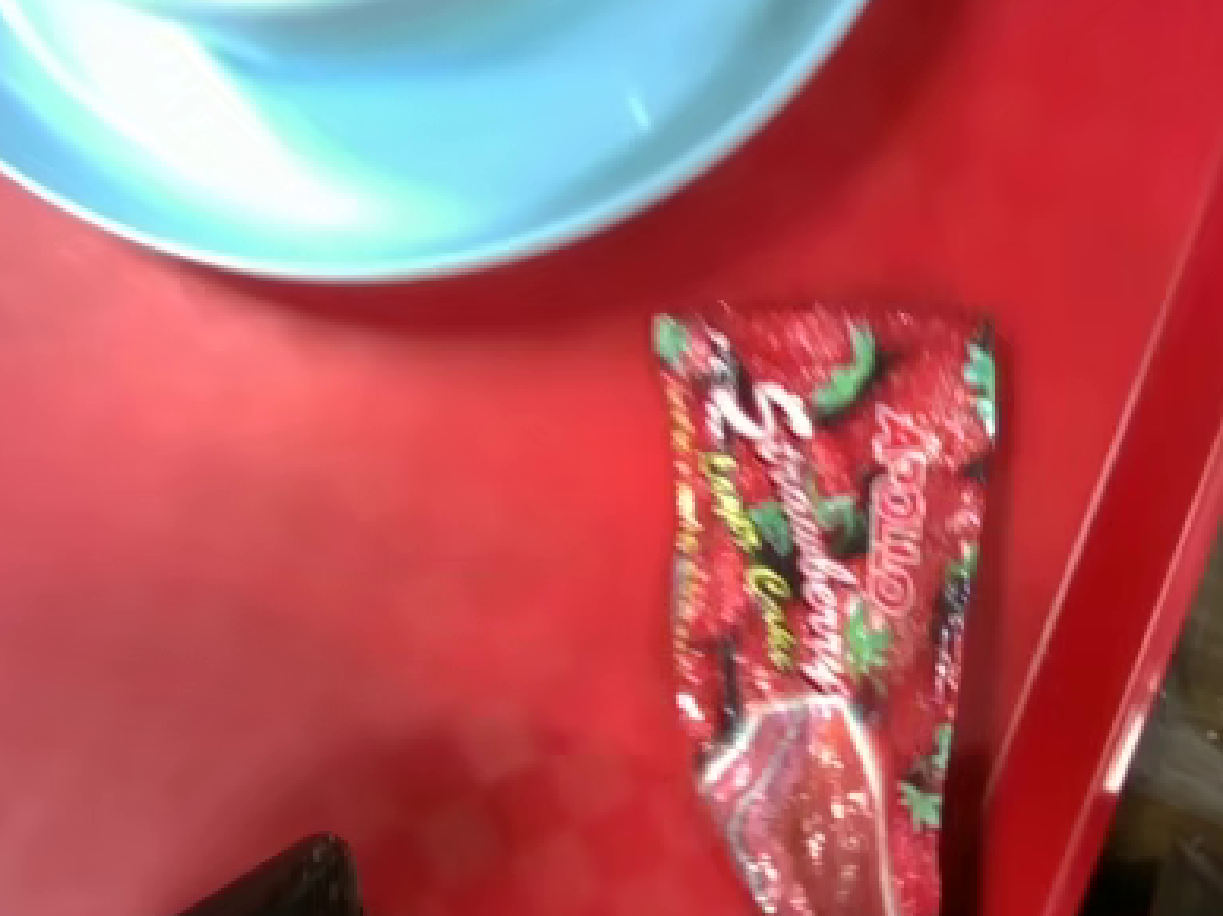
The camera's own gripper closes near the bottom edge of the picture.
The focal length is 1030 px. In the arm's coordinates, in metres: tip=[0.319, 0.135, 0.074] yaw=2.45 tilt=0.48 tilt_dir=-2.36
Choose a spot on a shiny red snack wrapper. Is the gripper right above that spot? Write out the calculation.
Shiny red snack wrapper: pixel (820, 674)
Going straight down, the gripper lands at: (729, 744)
Offset right in the image ≈ 0.015 m
Offset up in the image ≈ 0.011 m
Image right, in the arm's axes = (cos(yaw), sin(yaw)) = (cos(2.45), sin(2.45)) = (-0.770, 0.638)
Image up, in the arm's axes = (-sin(yaw), cos(yaw)) = (-0.638, -0.770)
Move = offset right × image right + offset up × image up = 0.015 × (-0.770, 0.638) + 0.011 × (-0.638, -0.770) = (-0.019, 0.001) m
Goal = tip + move = (0.319, 0.135) + (-0.019, 0.001) = (0.300, 0.136) m
Length of the move = √((-0.019)² + 0.001²) = 0.019 m
Lined up (within 0.02 m)? 0.019 < 0.02, so yes
